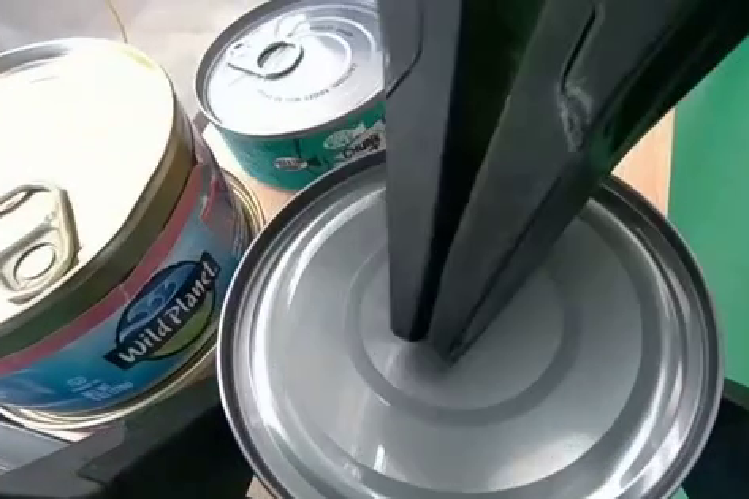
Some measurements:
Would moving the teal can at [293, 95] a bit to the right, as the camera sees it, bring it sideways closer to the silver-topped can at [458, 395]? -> yes
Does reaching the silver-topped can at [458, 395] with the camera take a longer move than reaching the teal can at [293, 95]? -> no
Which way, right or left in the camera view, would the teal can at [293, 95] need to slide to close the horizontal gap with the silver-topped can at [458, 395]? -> right
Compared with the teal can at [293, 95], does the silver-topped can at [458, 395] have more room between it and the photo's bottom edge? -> no
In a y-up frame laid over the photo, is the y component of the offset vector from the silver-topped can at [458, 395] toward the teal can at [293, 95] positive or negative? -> positive
